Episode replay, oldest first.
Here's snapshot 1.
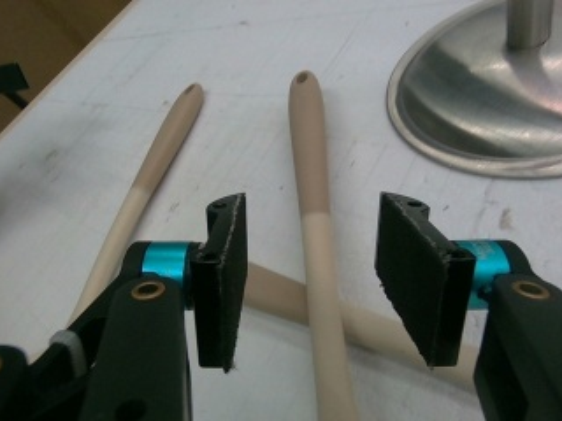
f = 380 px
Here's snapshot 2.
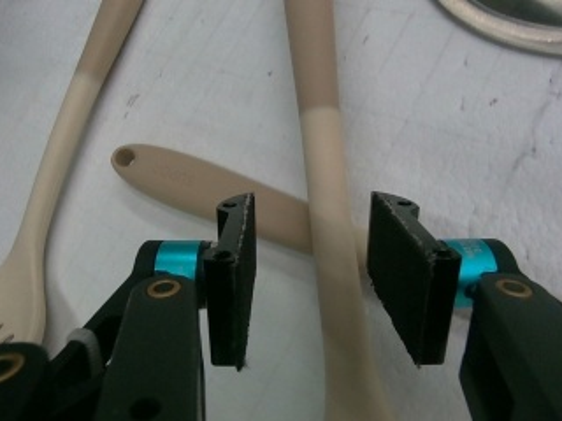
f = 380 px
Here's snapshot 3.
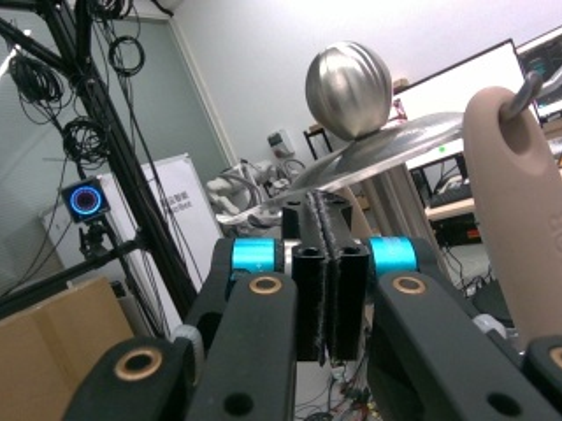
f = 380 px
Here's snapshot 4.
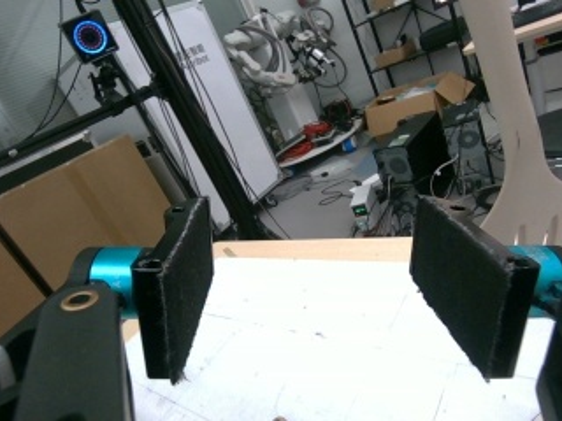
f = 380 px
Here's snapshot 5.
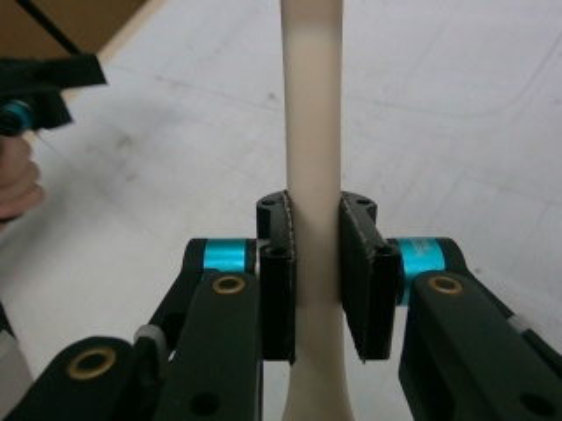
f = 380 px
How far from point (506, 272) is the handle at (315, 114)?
12.4 cm
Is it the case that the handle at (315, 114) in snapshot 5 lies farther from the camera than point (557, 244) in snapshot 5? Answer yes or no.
no
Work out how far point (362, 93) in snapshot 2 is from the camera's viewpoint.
15.5 cm
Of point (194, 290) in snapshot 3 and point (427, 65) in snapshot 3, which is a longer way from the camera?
point (427, 65) in snapshot 3
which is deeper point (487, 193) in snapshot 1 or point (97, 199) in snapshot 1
point (97, 199) in snapshot 1
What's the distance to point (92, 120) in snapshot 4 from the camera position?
125.0 cm
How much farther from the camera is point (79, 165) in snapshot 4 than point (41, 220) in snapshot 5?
151.8 cm
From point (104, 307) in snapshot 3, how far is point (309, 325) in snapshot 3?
221.8 cm
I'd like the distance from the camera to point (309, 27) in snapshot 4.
312.8 cm
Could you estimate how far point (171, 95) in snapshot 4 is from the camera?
144.2 cm
